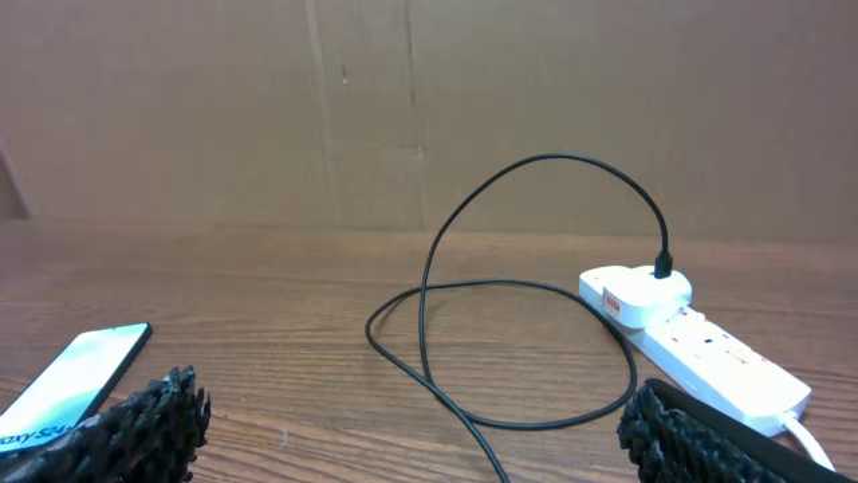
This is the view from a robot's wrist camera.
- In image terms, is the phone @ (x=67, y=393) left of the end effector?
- Yes
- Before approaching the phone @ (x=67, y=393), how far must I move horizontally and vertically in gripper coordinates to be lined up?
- 315 millimeters to the left, 209 millimeters down
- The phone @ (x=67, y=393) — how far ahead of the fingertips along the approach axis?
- Approx. 214 millimeters
